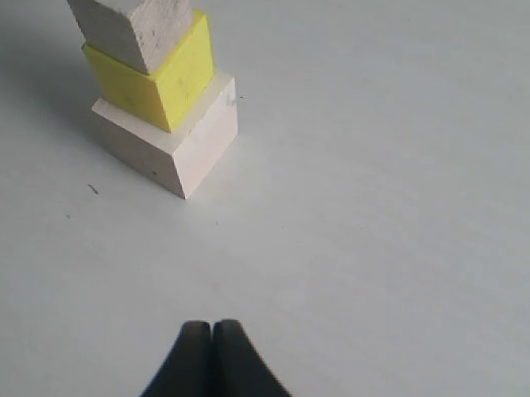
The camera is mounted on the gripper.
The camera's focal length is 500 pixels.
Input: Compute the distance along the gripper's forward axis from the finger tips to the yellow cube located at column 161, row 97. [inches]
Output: ~9.1in.
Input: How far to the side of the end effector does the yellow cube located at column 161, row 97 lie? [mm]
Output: 28mm to the left.
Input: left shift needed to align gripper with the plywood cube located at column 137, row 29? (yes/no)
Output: Yes.
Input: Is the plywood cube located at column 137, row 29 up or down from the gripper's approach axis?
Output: Up.
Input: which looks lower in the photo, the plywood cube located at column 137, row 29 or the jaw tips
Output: The jaw tips.
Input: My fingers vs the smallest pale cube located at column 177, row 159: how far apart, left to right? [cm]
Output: 2.0cm to the left.
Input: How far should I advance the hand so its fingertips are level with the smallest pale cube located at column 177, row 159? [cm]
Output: ~25.9cm.
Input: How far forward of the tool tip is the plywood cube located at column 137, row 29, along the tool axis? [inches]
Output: ~7.7in.
